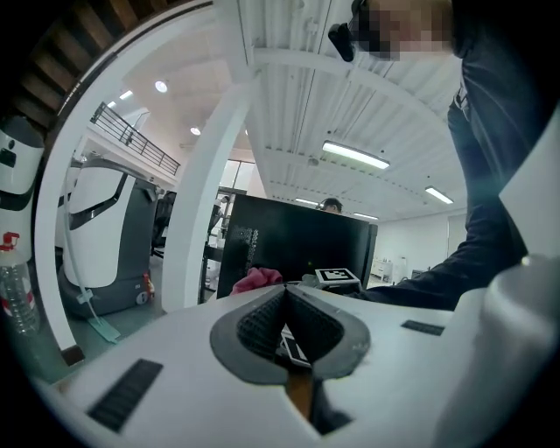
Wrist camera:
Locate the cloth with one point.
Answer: 256,281
